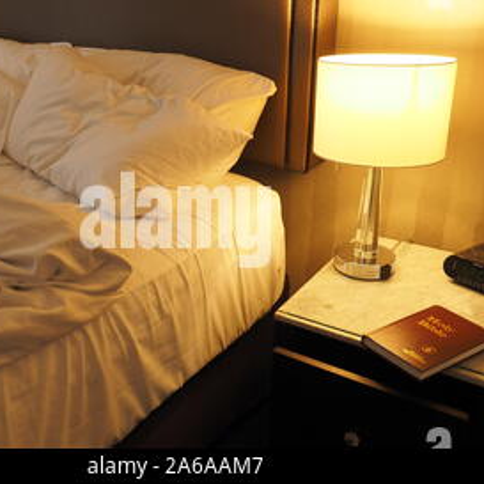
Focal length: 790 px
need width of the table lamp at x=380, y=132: 0.28 meters.
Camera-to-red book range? 1.60 meters.
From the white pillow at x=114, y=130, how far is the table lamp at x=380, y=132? 0.68 meters.
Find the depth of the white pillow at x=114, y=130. 2.01 meters.
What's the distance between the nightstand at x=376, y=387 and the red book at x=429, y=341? 0.15 meters.
